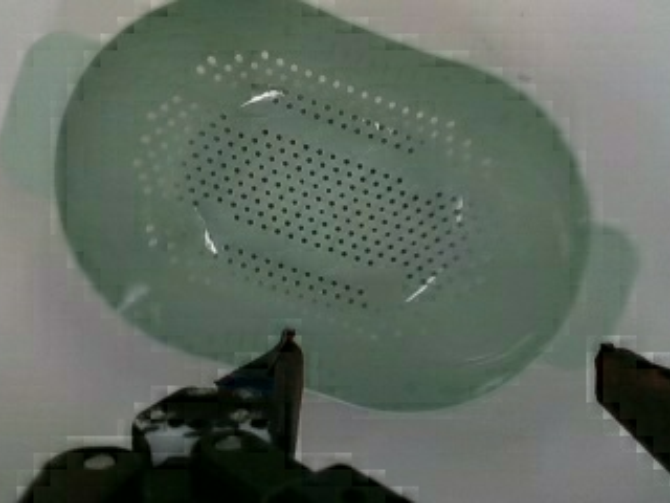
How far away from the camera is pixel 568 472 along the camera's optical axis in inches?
14.11

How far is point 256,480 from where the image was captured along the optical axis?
93 millimetres

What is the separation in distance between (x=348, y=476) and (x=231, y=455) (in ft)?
0.072

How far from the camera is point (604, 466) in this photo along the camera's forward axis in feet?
1.175

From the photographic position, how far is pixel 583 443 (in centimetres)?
36.0

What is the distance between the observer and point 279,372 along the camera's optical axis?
0.445ft

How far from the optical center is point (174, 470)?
0.341ft

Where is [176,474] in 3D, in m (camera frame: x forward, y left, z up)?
(0.103, 0.025, -0.036)

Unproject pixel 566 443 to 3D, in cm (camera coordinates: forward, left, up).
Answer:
(36.0, -12.7, -10.5)

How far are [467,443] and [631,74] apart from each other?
215mm

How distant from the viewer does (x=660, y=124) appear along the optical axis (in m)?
0.342

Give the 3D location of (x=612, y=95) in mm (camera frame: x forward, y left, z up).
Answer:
(341, -145, 82)

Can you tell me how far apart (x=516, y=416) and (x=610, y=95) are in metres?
0.179

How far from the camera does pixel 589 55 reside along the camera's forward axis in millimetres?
340

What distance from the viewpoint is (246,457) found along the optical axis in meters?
0.100
